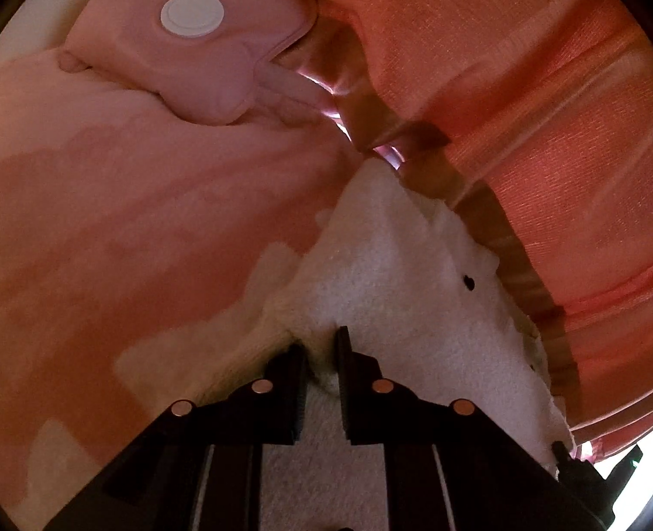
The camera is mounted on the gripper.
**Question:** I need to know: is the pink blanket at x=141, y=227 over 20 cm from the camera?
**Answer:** No

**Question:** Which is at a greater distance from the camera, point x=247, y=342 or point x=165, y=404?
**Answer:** The farther one is point x=247, y=342.

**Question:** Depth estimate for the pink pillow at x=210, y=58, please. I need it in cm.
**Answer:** Roughly 14.2 cm.

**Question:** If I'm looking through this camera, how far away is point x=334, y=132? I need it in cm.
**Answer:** Roughly 25.5 cm from the viewpoint.

